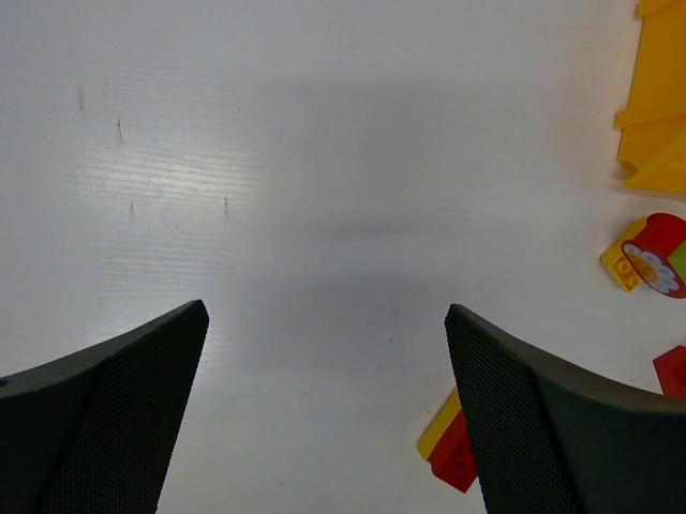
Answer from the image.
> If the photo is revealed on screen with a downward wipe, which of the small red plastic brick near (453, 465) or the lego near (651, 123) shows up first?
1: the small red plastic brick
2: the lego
2
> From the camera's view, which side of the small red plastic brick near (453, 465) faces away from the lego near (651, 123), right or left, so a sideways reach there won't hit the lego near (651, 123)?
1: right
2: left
2
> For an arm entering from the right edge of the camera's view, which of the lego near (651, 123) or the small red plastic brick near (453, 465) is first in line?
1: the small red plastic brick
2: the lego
2
